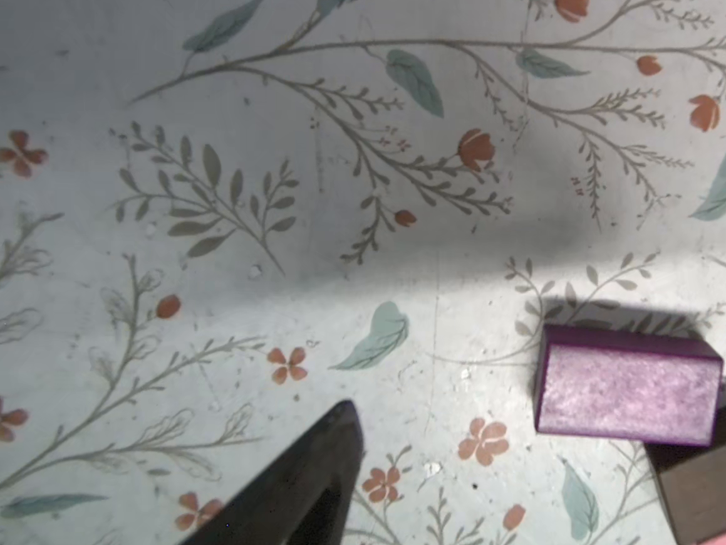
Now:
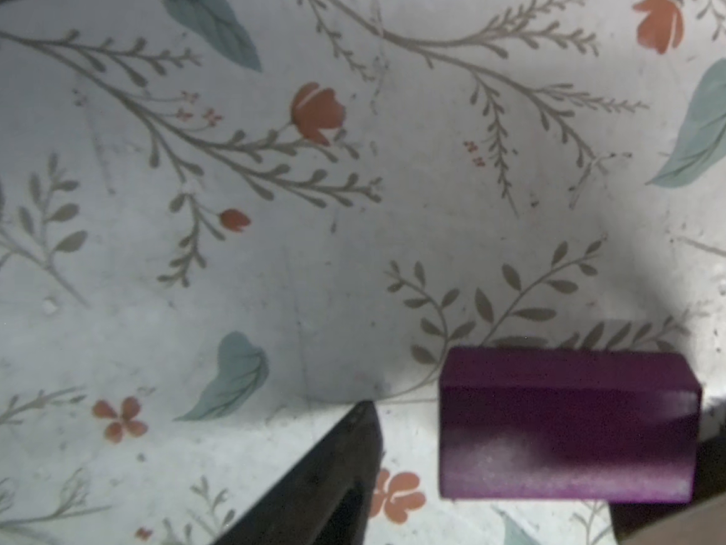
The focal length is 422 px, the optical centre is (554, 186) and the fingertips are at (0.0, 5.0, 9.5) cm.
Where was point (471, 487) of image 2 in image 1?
[559, 426]
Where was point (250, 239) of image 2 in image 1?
[413, 232]
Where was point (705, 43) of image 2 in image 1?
out of view
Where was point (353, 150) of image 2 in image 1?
[496, 176]
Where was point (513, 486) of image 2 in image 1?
[590, 427]
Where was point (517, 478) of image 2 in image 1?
[593, 421]
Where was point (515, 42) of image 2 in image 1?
[612, 115]
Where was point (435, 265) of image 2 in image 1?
[540, 262]
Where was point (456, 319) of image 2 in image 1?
[550, 303]
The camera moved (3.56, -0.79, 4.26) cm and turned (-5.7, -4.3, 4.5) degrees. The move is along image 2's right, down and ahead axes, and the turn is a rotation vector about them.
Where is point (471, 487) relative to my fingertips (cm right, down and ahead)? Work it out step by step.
Same point in image 1: (559, 426)
Lens distortion: small
Corrected for the turn = (559, 426) rotated by (5.7, 4.3, -4.5) degrees = (606, 372)
Disparity in x = 606 - 471 = 135 px
Pixels from centre = 606 - 554 = 52 px
Depth = (focal length · move right - pixels from centre · move ahead) / disparity = (422 · 3.56 - 52 · 4.26) / 135 = (1502.32 - 221.52) / 135 = 1280.8 / 135 = 9.5 cm
Right of the camera ≈ -1.9 cm
Down from the camera ≈ 6.3 cm
From the fingertips = (right, down, depth) - fingertips = (-1.9, 6.3, 9.5) - (0.0, 5.0, 9.5) = (-1.9, 1.3, 0.0) cm
Between the fingers? maybe
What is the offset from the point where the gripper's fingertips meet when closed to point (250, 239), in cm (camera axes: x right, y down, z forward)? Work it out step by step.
Same point in image 1: (413, 232)
Lens distortion: small
Corrected for the turn = (413, 232) rotated by (5.7, 4.3, -4.5) degrees = (451, 199)
Disparity in x = 451 - 250 = 201 px
Pixels from centre = 451 - 554 = -103 px
Depth = (focal length · move right - pixels from centre · move ahead) / disparity = (422 · 3.56 - (-103) · 4.26) / 201 = (1502.32 - (-438.78)) / 201 = 1941.1 / 201 = 9.7 cm
Right of the camera = (x - centre x) · depth / focal length = (250 - 554) · 9.7 / 422 = -7.0 cm
Down from the camera = (y - centre y) · depth / focal length = (239 - 186) · 9.7 / 422 = 1.2 cm
From the fingertips = (right, down, depth) - fingertips = (-7.0, 1.2, 9.7) - (0.0, 5.0, 9.5) = (-7.0, -3.8, 0.2) cm
Between the fingers? no
